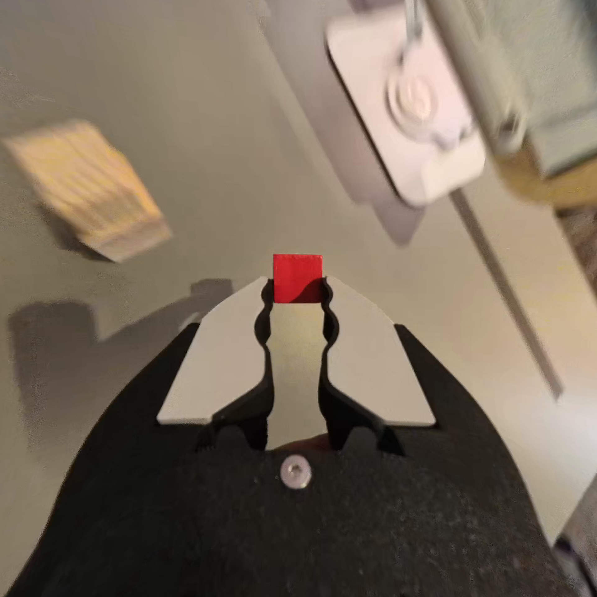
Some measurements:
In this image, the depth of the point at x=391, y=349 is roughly 8.3 centimetres.
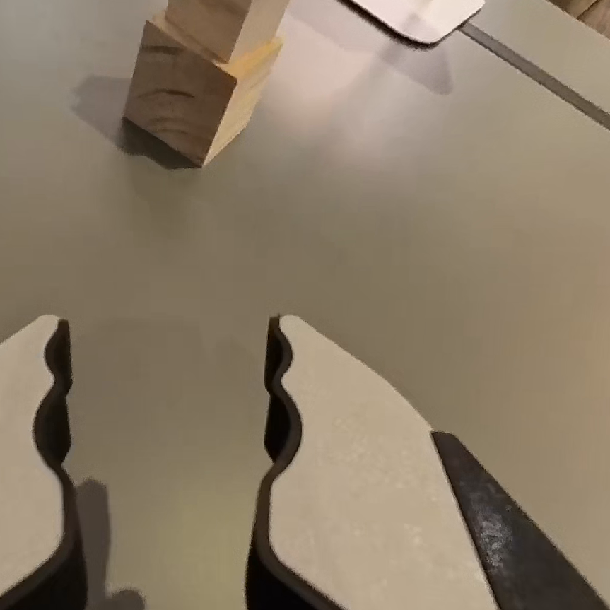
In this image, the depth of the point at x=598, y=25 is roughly 330.9 centimetres.
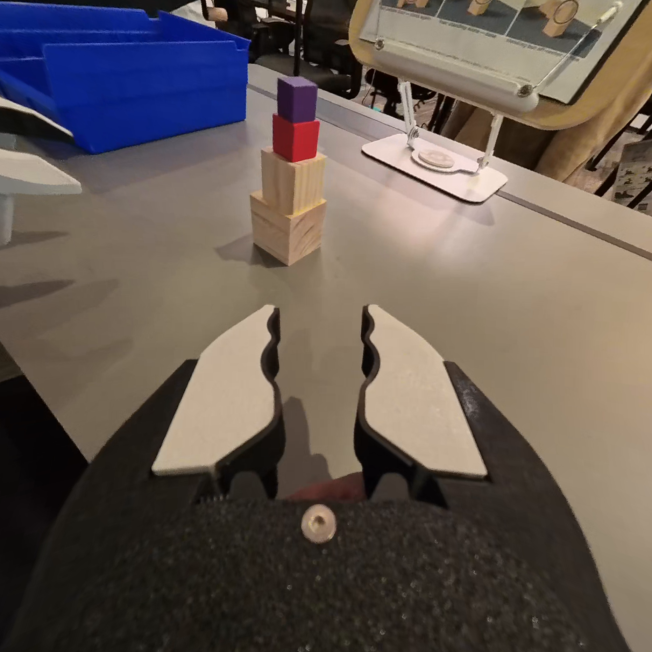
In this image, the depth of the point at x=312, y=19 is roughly 178.4 centimetres.
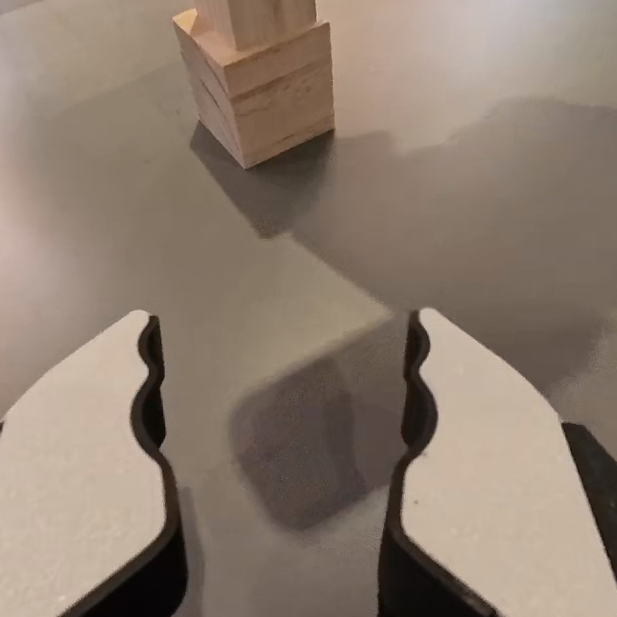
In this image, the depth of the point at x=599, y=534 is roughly 7.1 centimetres.
